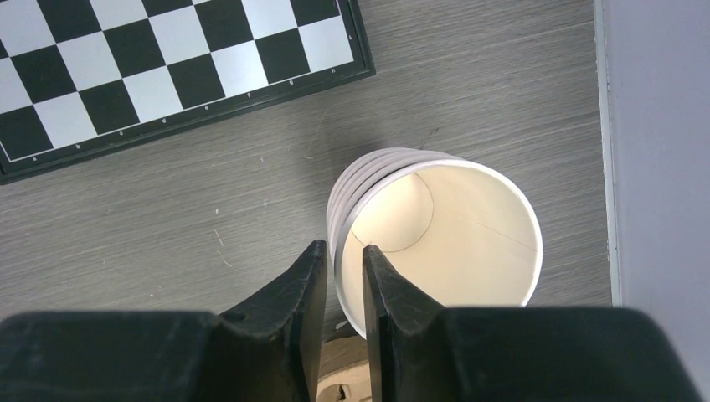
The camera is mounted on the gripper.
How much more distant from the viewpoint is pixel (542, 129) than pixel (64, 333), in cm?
about 31.0 cm
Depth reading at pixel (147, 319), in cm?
about 3.3 cm
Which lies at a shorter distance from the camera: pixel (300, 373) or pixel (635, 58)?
pixel (300, 373)
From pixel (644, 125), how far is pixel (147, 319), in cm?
about 43.1 cm
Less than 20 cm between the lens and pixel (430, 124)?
nope
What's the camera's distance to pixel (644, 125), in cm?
about 33.6 cm
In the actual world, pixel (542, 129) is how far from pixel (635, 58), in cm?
about 9.7 cm
